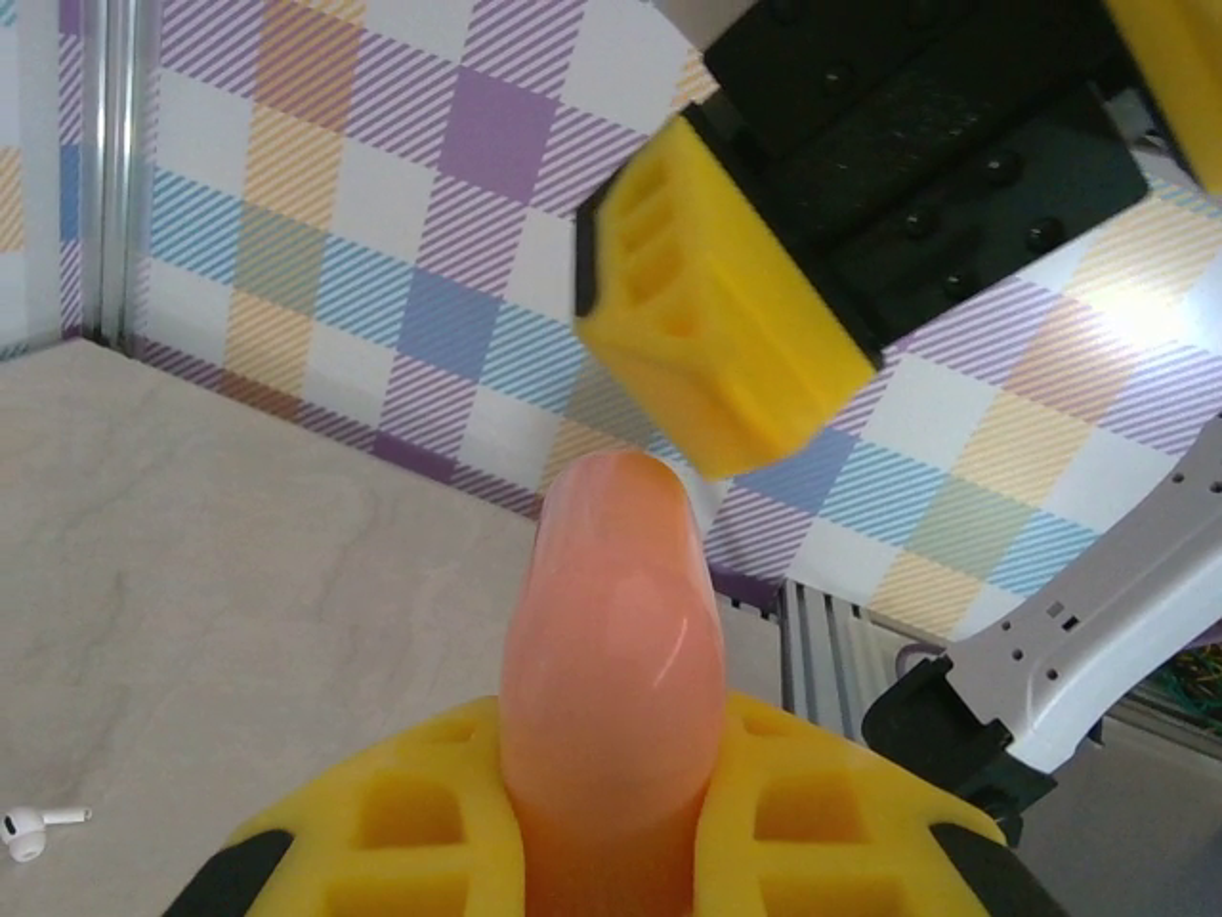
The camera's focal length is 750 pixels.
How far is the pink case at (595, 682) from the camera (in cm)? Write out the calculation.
Real size ≈ 2.0 cm
Edges: (501, 682), (726, 682)
Size in pixels = 726 - 501 = 225 px
Depth = focal length · real size / size in pixels = 750 · 2.0 / 225 = 6.7 cm
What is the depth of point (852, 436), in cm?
68.6
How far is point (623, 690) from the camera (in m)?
0.061
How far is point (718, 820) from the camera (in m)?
0.061
